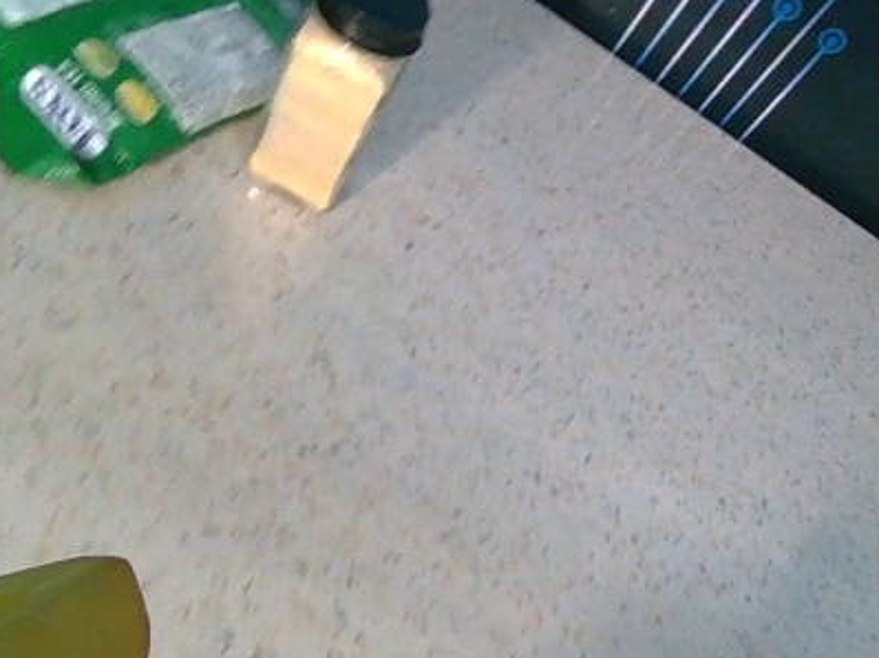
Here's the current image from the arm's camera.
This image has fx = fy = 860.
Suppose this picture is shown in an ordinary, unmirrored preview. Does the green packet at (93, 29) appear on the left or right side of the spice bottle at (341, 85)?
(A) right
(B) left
B
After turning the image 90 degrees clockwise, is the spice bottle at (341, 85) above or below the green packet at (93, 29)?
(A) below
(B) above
A
